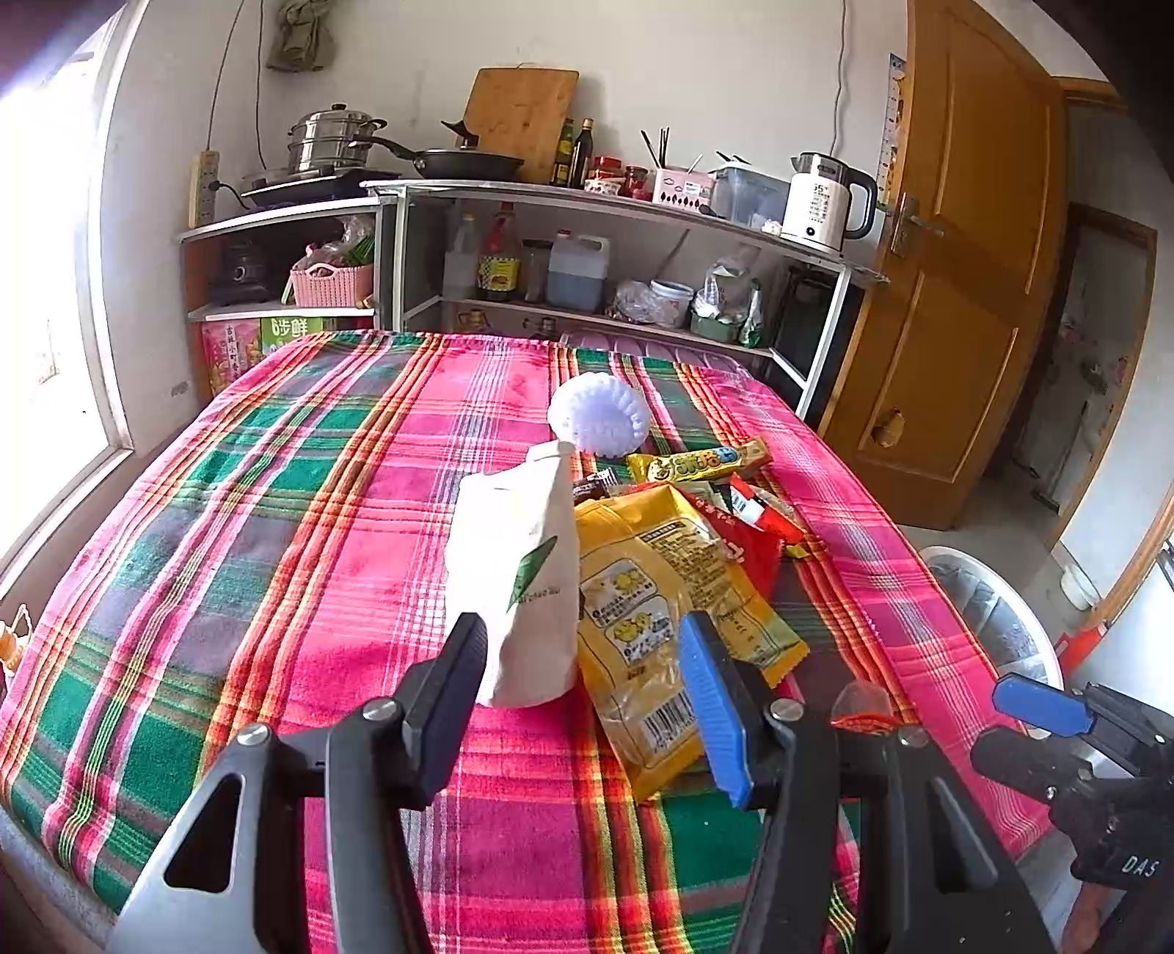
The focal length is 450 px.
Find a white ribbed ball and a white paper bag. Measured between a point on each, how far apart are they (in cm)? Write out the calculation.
White ribbed ball: at (596, 412), depth ~ 29.2 cm
White paper bag: at (511, 555), depth ~ 12.3 cm
Gap across the image ~ 8.0 cm
Depth gap = 29.2 - 12.3 = 16.9 cm
Distance = sqrt(gap across the image**2 + depth gap**2) = sqrt(8.0**2 + 16.9**2) = 18.7 cm
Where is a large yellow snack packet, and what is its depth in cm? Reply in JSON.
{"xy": [654, 561], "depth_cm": 17.7}
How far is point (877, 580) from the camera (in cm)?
24.8
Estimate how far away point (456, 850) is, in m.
0.108
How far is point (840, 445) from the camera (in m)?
1.122
